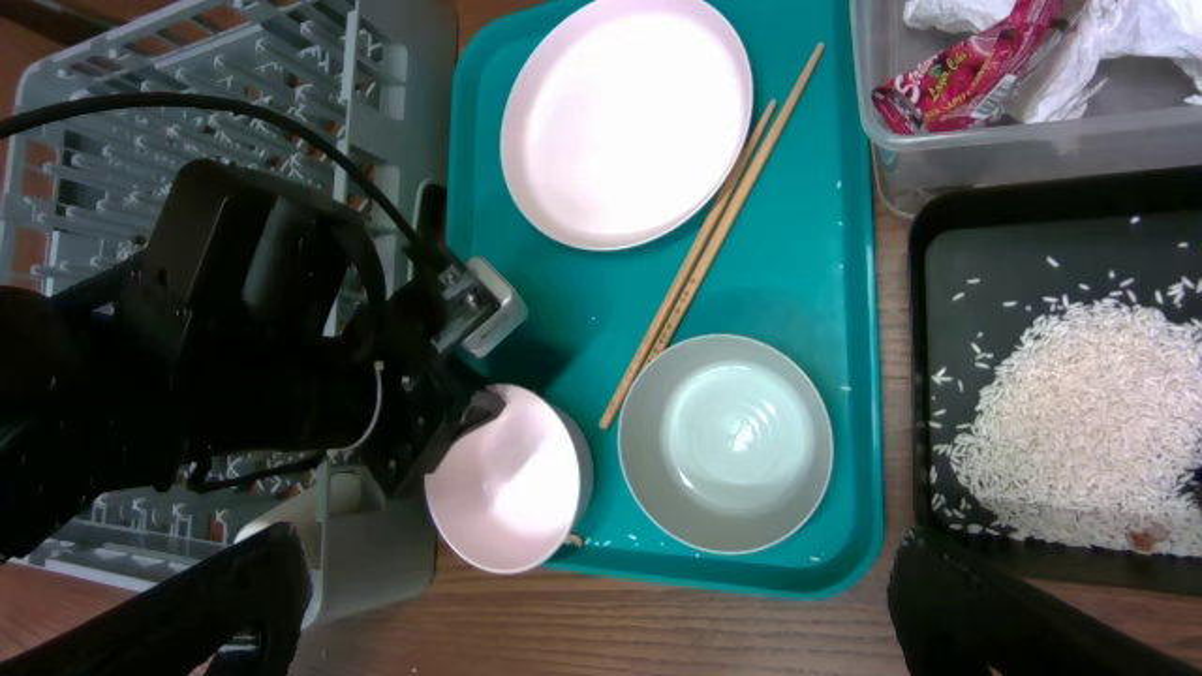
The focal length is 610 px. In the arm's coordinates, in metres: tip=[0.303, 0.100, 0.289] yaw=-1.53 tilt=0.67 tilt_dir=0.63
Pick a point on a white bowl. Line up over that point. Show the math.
White bowl: pixel (724, 429)
Going straight down, the gripper lands at: (798, 448)
Error right in the picture: about -0.045 m
Error up in the picture: about 0.011 m
Picture right, in the arm's axes = (cos(yaw), sin(yaw)) = (cos(-1.53), sin(-1.53)) = (0.041, -0.999)
Picture up, in the arm's axes = (-sin(yaw), cos(yaw)) = (0.999, 0.041)
Move = error right * picture right + error up * picture up = -0.045 * (0.041, -0.999) + 0.011 * (0.999, 0.041) = (0.009, 0.045) m
New position = tip + move = (0.303, 0.100) + (0.009, 0.045) = (0.312, 0.145) m
Length of the move = sqrt(0.009^2 + 0.045^2) = 0.046 m
Already lined up (within 0.02 m)? 0.046 >= 0.02, so no
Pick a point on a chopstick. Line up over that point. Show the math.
Chopstick: pixel (682, 291)
Going straight down, the gripper lands at: (798, 448)
Error right in the picture: about -0.070 m
Error up in the picture: about 0.099 m
Picture right, in the arm's axes = (cos(yaw), sin(yaw)) = (cos(-1.53), sin(-1.53)) = (0.041, -0.999)
Picture up, in the arm's axes = (-sin(yaw), cos(yaw)) = (0.999, 0.041)
Move = error right * picture right + error up * picture up = -0.070 * (0.041, -0.999) + 0.099 * (0.999, 0.041) = (0.096, 0.074) m
New position = tip + move = (0.303, 0.100) + (0.096, 0.074) = (0.399, 0.174) m
Length of the move = sqrt(0.096^2 + 0.074^2) = 0.121 m
Already lined up (within 0.02 m)? 0.121 >= 0.02, so no
